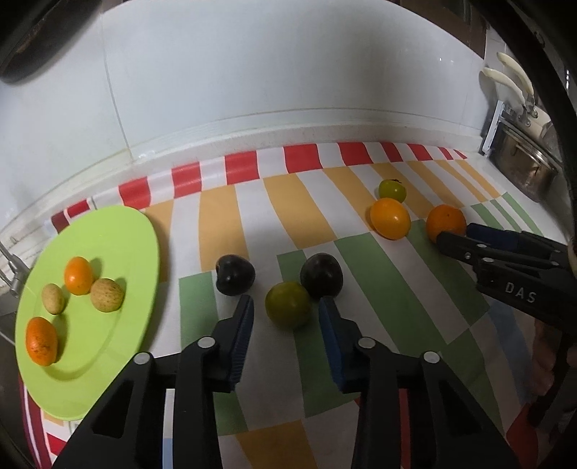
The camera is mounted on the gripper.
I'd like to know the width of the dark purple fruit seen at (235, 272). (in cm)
2.5 cm.

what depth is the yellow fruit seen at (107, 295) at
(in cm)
11.6 cm.

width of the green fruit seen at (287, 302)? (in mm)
26 mm.

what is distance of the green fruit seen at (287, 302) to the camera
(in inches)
4.7 in.

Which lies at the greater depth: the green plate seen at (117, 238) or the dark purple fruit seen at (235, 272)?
The green plate.

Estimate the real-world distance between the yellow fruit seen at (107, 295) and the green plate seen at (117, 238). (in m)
0.075 m.

